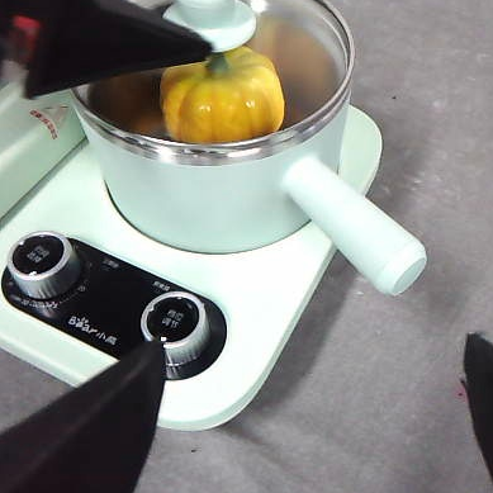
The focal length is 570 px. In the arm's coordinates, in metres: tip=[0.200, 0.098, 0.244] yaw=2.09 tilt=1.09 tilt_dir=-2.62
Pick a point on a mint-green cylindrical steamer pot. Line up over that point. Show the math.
Mint-green cylindrical steamer pot: at (221, 189)
Where the gripper would land: below the picture
Offset right in the picture ≈ -0.049 m
Offset up in the picture ≈ 0.146 m
Picture right, in the arm's axes = (cos(yaw), sin(yaw)) = (cos(2.09), sin(2.09)) = (-0.496, 0.868)
Picture up, in the arm's axes = (-sin(yaw), cos(yaw)) = (-0.868, -0.496)
Move = offset right × picture right + offset up × picture up = -0.049 × (-0.496, 0.868) + 0.146 × (-0.868, -0.496) = (-0.102, -0.115) m
Target = tip + move = (0.200, 0.098) + (-0.102, -0.115) = (0.098, -0.017) m
Length of the move = √((-0.102)² + (-0.115)²) = 0.154 m
Already lined up (within 0.02 m)? 0.154 ≥ 0.02, so no
